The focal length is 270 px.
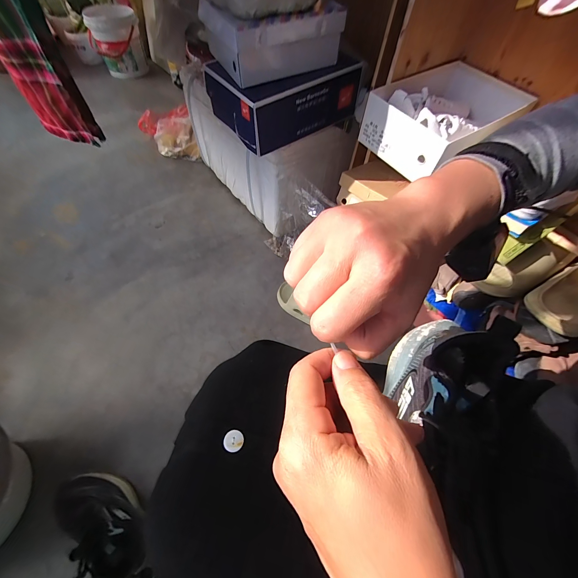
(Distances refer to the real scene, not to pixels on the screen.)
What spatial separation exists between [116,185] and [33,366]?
66.5 centimetres

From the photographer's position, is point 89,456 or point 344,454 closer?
point 344,454

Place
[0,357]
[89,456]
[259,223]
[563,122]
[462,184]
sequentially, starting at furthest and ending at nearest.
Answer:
1. [259,223]
2. [0,357]
3. [89,456]
4. [563,122]
5. [462,184]

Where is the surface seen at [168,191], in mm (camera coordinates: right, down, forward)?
(-474, -383, 1074)

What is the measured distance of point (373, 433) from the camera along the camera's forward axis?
12.6 centimetres

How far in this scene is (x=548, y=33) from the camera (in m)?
0.499

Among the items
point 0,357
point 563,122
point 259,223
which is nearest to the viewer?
point 563,122

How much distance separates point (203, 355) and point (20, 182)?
1111 mm

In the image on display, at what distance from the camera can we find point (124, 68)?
1.422 meters

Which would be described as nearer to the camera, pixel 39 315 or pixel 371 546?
pixel 371 546

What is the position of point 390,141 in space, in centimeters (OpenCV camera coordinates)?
(21.0, -30.5, 56.7)

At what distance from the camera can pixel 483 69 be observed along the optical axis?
1.970 ft

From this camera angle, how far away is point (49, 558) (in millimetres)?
543

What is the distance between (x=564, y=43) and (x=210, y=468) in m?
0.873

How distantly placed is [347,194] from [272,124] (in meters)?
0.242

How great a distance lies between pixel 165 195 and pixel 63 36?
4.093 ft

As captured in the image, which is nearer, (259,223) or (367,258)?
(367,258)

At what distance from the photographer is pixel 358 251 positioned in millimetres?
139

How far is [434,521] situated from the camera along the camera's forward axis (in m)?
0.107

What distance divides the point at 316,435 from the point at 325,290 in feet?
0.231

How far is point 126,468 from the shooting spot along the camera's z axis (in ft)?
1.956

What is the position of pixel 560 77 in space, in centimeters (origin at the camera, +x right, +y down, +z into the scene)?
(51.6, -40.2, 51.9)

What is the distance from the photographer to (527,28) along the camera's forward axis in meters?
0.507
